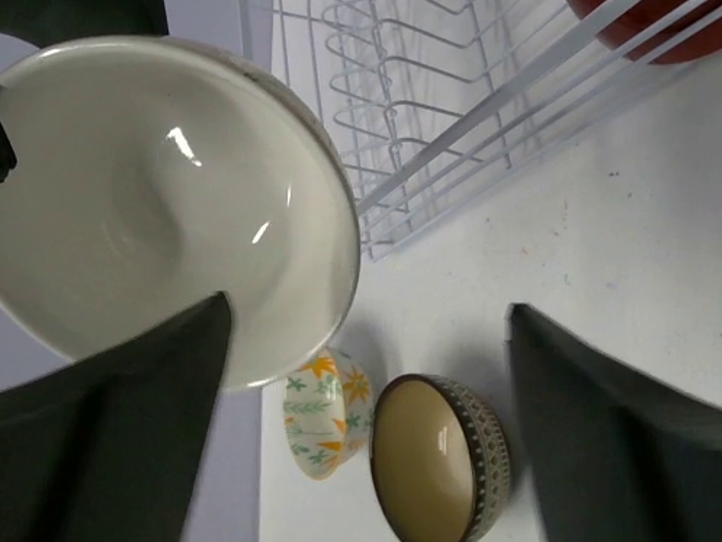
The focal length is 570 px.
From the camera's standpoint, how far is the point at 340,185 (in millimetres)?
159

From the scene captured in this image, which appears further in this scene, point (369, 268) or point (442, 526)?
point (369, 268)

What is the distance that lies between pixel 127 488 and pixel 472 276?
0.338 meters

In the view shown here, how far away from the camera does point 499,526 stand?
38.2cm

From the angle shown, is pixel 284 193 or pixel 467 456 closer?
pixel 284 193

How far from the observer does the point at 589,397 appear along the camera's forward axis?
0.086m

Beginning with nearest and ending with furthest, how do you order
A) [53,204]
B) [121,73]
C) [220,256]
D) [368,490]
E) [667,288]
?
[121,73] → [53,204] → [220,256] → [667,288] → [368,490]

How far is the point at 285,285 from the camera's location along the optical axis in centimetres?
19.5

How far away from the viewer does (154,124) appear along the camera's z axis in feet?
0.583

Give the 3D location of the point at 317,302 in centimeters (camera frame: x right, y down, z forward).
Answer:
(-1.4, 1.0, 18.4)

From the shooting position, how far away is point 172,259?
20.3 centimetres

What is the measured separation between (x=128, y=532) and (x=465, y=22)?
41.8cm

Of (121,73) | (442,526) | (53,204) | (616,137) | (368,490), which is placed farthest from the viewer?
(368,490)

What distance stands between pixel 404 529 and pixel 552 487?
1.001 feet

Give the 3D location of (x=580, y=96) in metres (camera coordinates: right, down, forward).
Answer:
(0.133, -0.105, 0.332)

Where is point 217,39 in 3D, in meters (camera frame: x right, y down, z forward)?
(-0.185, -0.298, 0.727)

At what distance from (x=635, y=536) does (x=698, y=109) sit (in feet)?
0.874

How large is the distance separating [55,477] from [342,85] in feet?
1.831

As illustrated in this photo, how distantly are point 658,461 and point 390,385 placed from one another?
1.103 feet

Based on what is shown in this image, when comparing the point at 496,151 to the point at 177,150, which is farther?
the point at 496,151

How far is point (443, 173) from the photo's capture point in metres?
0.374

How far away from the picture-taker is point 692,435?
0.211 ft

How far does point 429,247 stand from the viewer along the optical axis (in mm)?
455
